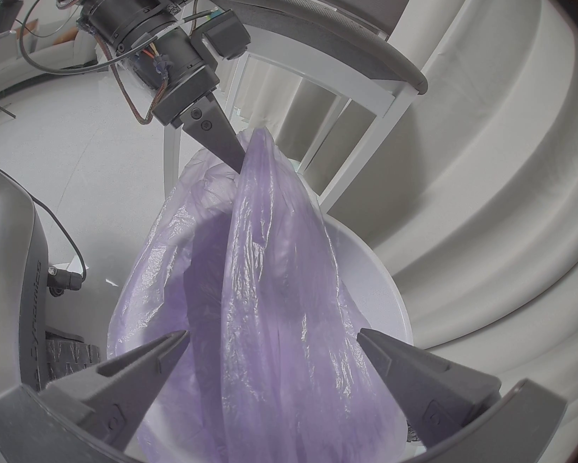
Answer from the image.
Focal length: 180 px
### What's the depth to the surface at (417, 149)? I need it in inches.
12.6 in.

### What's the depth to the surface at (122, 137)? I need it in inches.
18.9 in.

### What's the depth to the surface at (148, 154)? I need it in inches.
19.1 in.

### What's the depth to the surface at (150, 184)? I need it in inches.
16.2 in.

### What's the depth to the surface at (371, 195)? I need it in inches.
16.4 in.

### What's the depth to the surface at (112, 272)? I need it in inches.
9.6 in.

